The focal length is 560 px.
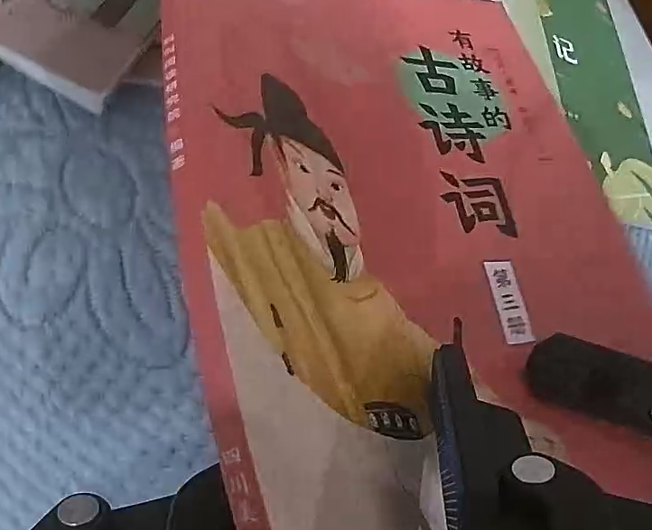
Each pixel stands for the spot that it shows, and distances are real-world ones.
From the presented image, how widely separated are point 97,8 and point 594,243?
0.186 m

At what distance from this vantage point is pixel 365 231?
0.459 ft

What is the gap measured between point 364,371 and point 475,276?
0.054m

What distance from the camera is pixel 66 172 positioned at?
0.159 metres

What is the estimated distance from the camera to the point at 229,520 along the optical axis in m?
0.078

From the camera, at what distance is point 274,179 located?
0.122 metres

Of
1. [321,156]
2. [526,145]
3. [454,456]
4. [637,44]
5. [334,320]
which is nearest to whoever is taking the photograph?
[454,456]

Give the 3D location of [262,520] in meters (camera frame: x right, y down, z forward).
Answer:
(-0.010, 0.039, 0.079)

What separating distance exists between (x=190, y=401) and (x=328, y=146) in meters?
0.082

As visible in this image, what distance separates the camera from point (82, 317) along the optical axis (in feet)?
0.491

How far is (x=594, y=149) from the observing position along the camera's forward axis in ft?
0.854

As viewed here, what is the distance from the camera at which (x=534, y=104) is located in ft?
0.658

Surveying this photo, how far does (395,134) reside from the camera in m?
0.166

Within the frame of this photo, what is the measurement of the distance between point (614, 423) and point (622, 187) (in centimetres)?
18.0

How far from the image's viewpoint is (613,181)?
26.0 cm

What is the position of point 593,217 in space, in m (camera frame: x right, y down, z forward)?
(0.093, -0.016, 0.178)

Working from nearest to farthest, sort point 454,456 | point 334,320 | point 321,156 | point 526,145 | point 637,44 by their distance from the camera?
point 454,456 < point 334,320 < point 321,156 < point 526,145 < point 637,44

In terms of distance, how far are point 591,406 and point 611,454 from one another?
0.021m

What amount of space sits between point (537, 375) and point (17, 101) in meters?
0.179

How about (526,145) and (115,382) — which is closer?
(115,382)

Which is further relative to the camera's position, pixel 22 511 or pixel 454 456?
pixel 22 511

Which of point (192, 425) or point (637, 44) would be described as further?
point (637, 44)

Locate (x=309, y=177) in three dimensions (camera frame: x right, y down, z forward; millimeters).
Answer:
(-4, -21, 133)
